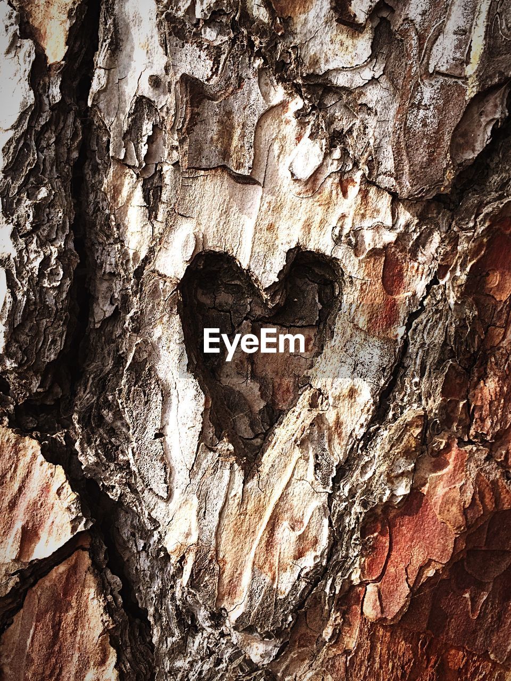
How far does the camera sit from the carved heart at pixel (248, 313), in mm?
385 millimetres
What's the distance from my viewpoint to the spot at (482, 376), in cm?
36.3 centimetres
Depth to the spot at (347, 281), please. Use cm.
37.2 centimetres
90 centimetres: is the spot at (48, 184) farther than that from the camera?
Nope
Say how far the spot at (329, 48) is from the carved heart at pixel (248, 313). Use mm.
126 millimetres
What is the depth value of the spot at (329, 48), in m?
0.362 metres
